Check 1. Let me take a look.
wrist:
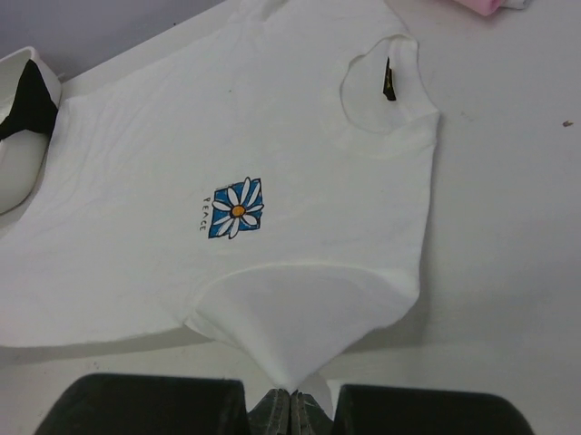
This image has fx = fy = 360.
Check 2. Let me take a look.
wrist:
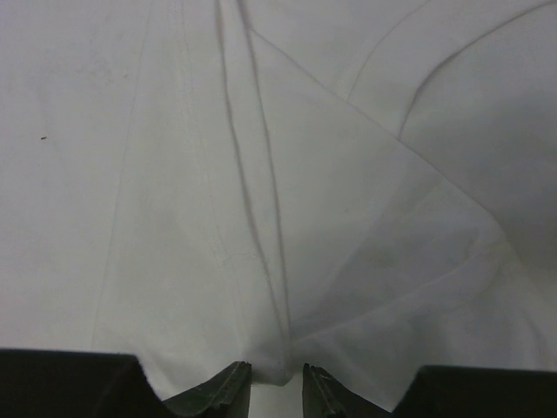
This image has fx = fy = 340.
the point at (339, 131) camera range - 13.7 centimeters
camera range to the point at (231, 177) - 14.8 centimeters
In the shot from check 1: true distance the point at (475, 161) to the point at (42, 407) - 55.1 centimeters
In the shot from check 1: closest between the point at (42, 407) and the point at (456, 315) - The point at (456, 315)
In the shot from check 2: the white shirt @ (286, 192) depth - 14.4 centimeters
